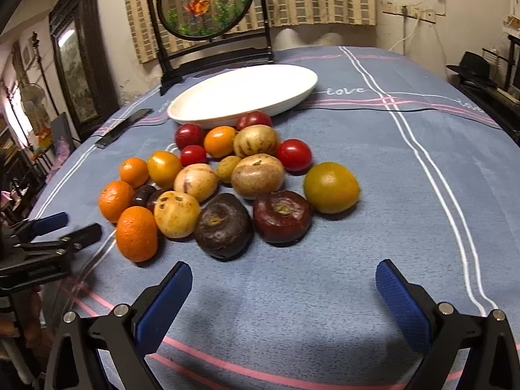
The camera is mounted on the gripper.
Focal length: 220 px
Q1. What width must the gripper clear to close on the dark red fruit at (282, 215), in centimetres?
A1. 4.0 cm

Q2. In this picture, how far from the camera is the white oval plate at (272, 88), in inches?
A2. 14.4 in

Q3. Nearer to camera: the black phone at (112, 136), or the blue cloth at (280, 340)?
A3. the blue cloth

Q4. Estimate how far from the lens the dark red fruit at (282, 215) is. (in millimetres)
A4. 148 mm

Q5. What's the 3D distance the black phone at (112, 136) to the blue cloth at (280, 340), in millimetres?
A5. 506 mm

